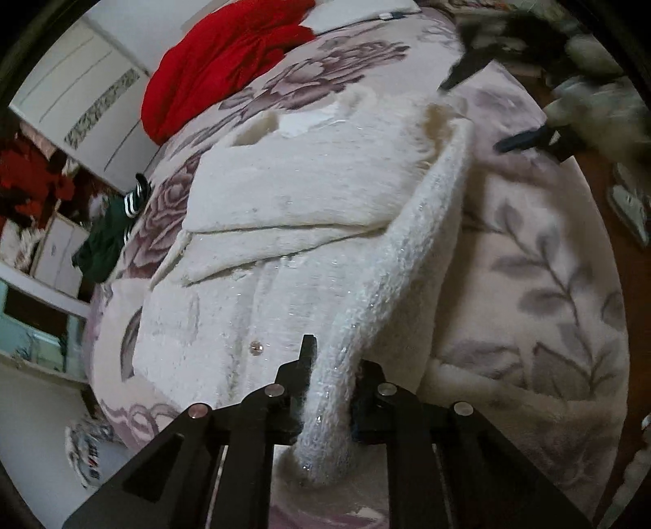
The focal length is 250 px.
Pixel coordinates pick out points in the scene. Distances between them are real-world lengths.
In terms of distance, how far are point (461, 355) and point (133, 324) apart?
56.1 centimetres

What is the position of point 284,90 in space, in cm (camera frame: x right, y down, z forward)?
(-12.0, -52.1, 54.9)

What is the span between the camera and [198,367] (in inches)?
10.61

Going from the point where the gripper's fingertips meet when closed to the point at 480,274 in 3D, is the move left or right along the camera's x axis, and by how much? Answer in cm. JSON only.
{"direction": "right", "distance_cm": 13.8}

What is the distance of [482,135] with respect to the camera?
251mm

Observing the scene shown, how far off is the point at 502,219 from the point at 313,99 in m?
0.472

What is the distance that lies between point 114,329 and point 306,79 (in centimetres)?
83.1

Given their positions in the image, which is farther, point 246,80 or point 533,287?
point 246,80

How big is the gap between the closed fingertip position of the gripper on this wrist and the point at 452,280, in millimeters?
137

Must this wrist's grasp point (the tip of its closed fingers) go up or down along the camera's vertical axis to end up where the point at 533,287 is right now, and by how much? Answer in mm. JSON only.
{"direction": "up", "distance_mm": 28}

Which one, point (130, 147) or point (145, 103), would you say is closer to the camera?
point (145, 103)

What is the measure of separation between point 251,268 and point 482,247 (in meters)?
0.255

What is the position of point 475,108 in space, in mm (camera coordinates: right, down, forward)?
(229, -266, 274)

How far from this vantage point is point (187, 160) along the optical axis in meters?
0.617

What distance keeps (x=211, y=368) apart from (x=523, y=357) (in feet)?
1.042

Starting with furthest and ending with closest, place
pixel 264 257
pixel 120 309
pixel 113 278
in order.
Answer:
pixel 113 278 > pixel 120 309 > pixel 264 257

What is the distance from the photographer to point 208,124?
69.2cm

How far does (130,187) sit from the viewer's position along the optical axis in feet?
4.221

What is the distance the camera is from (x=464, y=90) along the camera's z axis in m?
0.298

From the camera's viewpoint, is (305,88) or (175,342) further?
(305,88)

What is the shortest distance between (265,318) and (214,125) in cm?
74.8

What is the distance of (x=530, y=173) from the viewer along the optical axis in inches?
7.93

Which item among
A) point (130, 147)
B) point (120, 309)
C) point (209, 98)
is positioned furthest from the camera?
point (130, 147)

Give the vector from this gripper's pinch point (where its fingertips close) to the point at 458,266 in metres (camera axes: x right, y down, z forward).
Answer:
(0.118, -0.046, 0.076)

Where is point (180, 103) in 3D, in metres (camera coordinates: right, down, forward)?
(-0.691, -0.827, 0.816)

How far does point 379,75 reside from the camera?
0.409m

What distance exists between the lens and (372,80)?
40.9cm
